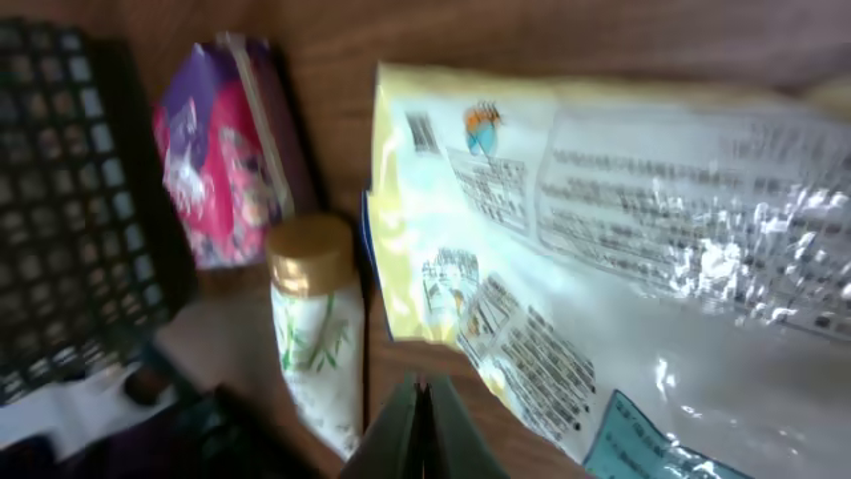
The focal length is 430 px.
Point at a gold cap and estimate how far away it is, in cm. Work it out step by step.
Pixel: (313, 254)
Opposite edges: (267, 259), (353, 251)
Apparent span = √((353 - 267)² + (259 - 251)²) = 86 px
Real span ≈ 4.6 cm
Depth = focal length · real span / apparent span = 430 · 4.6 / 86 = 23.0 cm
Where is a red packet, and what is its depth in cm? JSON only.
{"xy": [214, 148], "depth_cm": 23.9}
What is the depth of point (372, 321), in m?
0.27
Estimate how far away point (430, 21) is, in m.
0.18
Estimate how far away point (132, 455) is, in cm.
42.9
